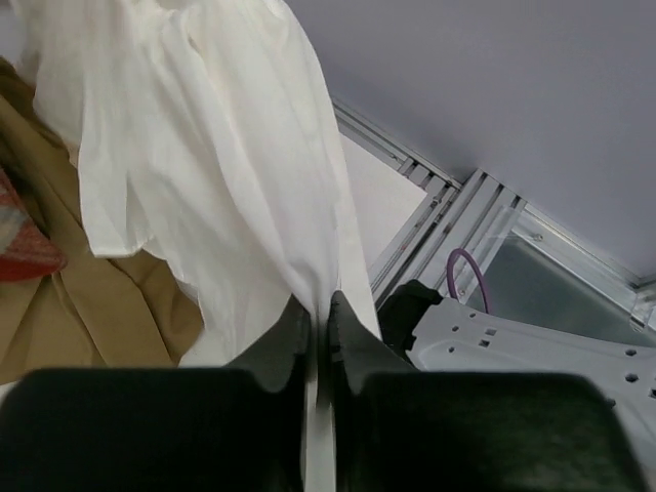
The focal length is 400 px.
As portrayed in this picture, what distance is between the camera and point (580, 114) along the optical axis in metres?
0.447

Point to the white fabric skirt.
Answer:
(205,154)

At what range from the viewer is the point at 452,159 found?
616 mm

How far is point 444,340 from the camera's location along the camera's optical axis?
12.40 inches

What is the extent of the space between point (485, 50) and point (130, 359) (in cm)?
52.1

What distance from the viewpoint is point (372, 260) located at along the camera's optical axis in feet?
1.748

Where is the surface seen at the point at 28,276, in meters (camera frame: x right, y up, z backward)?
(-0.221, -0.019, -0.289)

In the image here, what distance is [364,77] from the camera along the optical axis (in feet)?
1.960

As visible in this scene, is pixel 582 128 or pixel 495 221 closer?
pixel 582 128

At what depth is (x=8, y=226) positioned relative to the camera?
0.257 m

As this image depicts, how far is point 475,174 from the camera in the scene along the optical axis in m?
0.602

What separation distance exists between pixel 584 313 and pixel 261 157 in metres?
0.562

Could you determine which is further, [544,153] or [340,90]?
[340,90]

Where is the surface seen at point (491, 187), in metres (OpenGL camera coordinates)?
(0.242, 0.094, -0.596)

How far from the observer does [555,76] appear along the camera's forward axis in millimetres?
432

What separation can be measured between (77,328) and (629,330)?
0.686 m

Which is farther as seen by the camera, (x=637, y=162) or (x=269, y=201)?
(x=637, y=162)

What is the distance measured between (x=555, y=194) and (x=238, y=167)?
0.541m
